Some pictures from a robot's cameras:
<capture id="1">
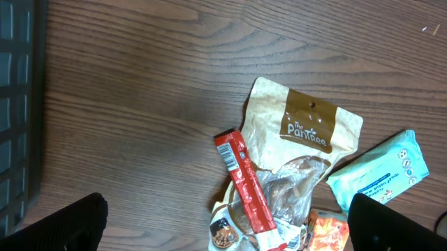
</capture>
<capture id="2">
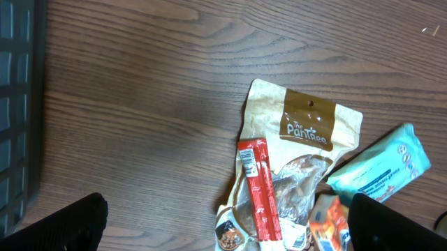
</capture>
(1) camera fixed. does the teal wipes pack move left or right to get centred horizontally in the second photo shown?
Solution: left
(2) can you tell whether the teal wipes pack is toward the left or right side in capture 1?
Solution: right
